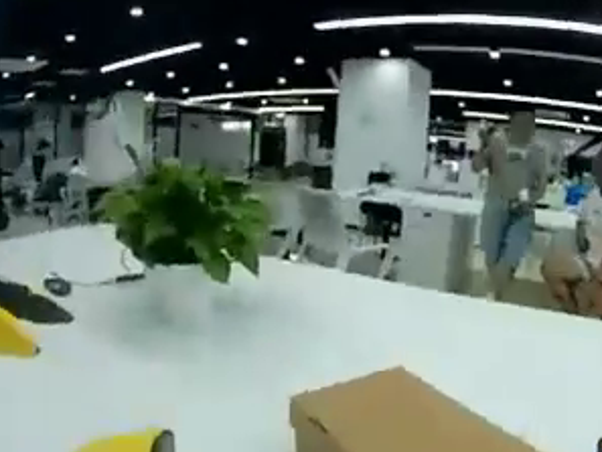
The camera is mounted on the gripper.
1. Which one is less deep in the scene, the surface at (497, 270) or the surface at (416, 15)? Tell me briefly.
Should be the surface at (497, 270).
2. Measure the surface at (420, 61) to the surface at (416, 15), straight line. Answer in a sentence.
It comes to 1.99 m.
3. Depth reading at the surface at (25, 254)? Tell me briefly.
Maybe 1.28 m.
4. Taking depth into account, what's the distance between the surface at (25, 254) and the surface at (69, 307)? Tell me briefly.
Estimated: 0.60 m.
